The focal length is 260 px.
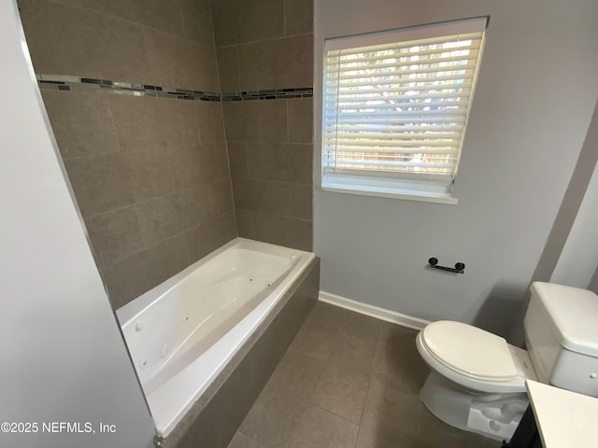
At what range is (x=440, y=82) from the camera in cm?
139

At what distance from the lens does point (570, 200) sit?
1.25 m

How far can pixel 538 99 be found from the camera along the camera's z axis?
3.99 feet

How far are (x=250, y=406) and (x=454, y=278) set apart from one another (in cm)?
143

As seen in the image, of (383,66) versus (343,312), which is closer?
(383,66)

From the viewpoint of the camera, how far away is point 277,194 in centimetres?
203

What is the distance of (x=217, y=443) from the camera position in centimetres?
113

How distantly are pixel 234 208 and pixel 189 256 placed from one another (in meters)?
0.57

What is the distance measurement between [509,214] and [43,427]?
1.97m

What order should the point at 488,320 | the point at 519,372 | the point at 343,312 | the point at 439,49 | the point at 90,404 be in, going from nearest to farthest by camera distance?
the point at 90,404 < the point at 519,372 < the point at 439,49 < the point at 488,320 < the point at 343,312

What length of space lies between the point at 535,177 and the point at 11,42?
6.25ft

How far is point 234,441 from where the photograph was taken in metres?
1.24

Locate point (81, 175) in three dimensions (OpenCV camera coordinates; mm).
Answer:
(-1034, -234, 1233)

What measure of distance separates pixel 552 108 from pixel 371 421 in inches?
69.1

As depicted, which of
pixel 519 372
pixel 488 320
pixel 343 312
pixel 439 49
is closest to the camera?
pixel 519 372

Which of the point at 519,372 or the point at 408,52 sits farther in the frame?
the point at 408,52

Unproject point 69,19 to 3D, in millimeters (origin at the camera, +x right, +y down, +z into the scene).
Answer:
(-978, -875, 1104)

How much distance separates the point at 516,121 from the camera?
128 centimetres

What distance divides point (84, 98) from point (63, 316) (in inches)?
44.2

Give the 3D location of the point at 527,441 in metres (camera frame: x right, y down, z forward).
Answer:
(0.75, 0.72, 0.85)

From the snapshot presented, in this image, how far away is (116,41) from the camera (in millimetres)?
1278

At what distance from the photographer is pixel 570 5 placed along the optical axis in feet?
3.56
